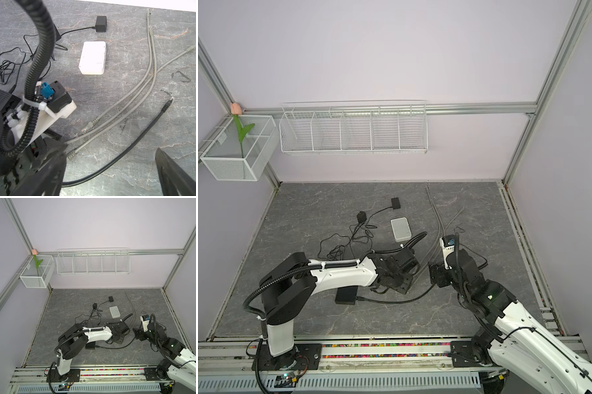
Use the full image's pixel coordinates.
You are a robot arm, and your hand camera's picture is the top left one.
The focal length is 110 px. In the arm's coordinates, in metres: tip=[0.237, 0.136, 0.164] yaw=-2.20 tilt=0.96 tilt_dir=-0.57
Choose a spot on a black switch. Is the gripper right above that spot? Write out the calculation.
Black switch: at (1, 99)
Where the gripper would land: (115, 156)
Error right in the image: about -0.283 m
Error up in the image: about 0.120 m
Image right, in the arm's axes = (cos(yaw), sin(yaw)) = (cos(-2.20), sin(-2.20)) = (-0.589, -0.808)
Image up, in the arm's axes = (-sin(yaw), cos(yaw)) = (0.808, -0.589)
Move = error right * image right + error up * image up = -0.283 * (-0.589, -0.808) + 0.120 * (0.808, -0.589) = (0.264, 0.158) m
New position = tip + move = (0.237, 0.136) + (0.264, 0.158) = (0.501, 0.294) m
Distance to move = sqrt(0.264^2 + 0.158^2) = 0.308 m
Lined up (within 0.02 m)? 0.308 >= 0.02, so no
